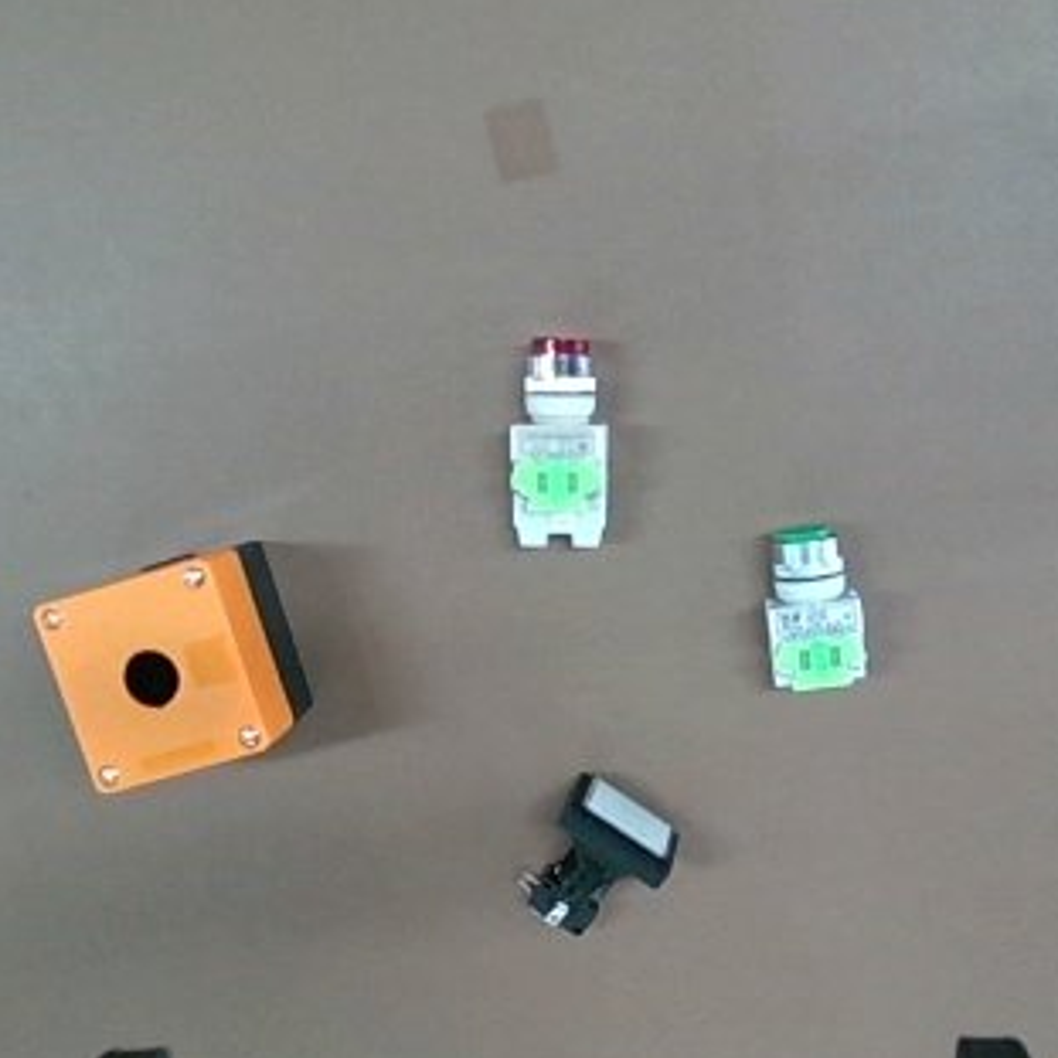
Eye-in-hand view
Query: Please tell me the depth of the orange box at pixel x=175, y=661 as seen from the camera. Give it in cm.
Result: roughly 49.4 cm
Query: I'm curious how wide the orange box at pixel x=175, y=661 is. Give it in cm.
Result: roughly 8.6 cm
